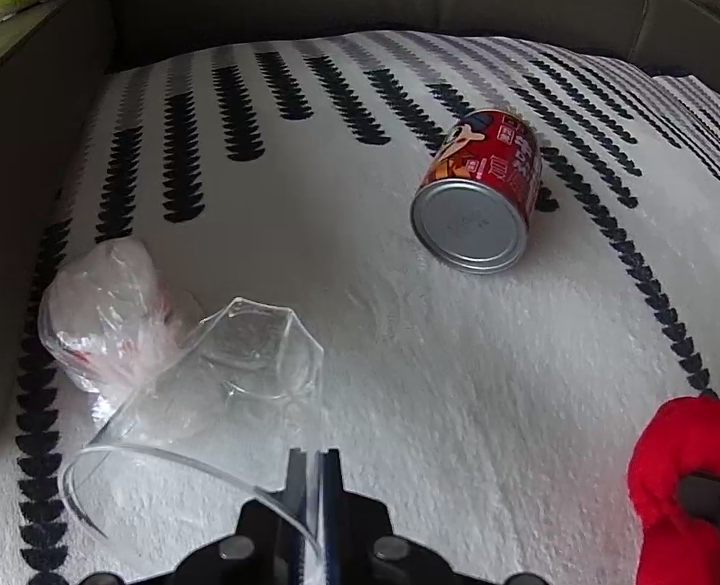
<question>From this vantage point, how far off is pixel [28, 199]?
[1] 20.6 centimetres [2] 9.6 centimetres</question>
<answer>[1] 20.6 centimetres</answer>
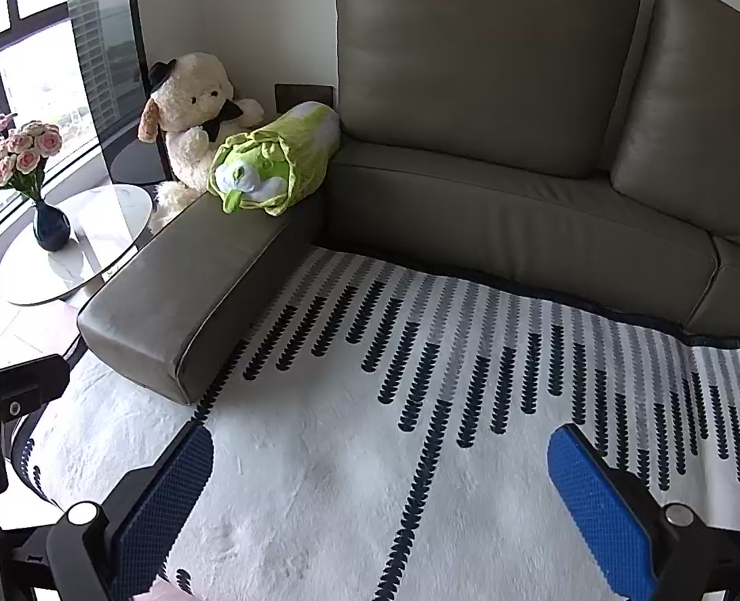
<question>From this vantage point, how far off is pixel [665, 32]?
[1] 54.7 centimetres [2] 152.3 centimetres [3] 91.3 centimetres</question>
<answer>[1] 54.7 centimetres</answer>
